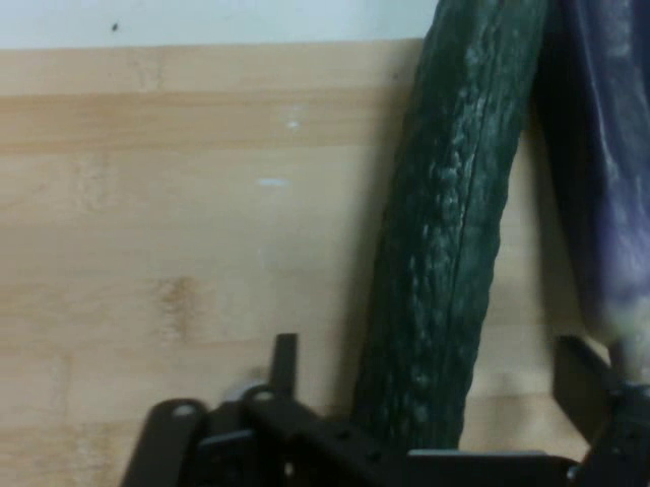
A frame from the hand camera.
(1) Is the wooden cutting board at pixel [174, 222] more than 40 cm from where the picture was taken? Return a boolean.
Solution: false
(2) Give me the depth of the purple eggplant at pixel [609, 152]. (in cm)
Solution: roughly 18.7 cm
(3) What's the range from the camera to the spot at [214, 251], in cm?
Solution: roughly 20.3 cm
(4) Quick sanity check: the spot at [150, 349] more than 34 cm out from the camera? Return a boolean.
Solution: false
(5) Say whether the spot at [602, 237] sits closer to the lens than the spot at [220, 26] does. Return a boolean.
Solution: true
(6) Work out how far the spot at [478, 435] is from the camera's viewpoint. (in cm)
Solution: roughly 19.2 cm
